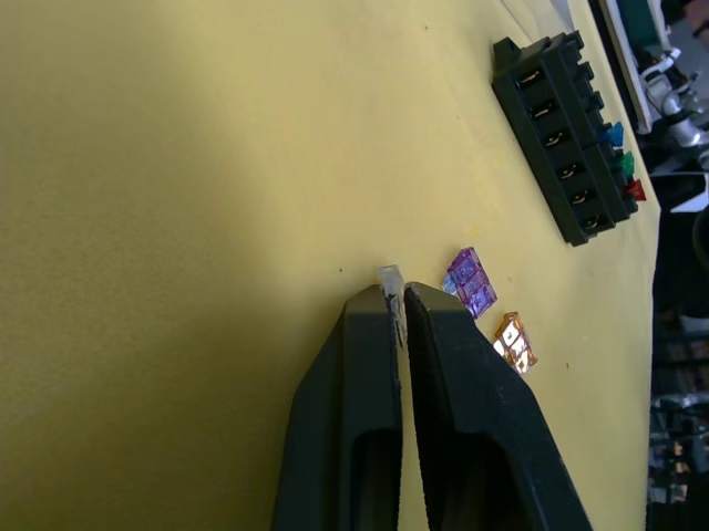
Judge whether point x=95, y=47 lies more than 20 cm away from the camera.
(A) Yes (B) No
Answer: B
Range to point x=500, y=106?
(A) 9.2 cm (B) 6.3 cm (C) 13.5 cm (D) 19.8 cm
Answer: D
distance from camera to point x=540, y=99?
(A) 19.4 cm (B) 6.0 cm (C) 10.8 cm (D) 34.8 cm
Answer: A
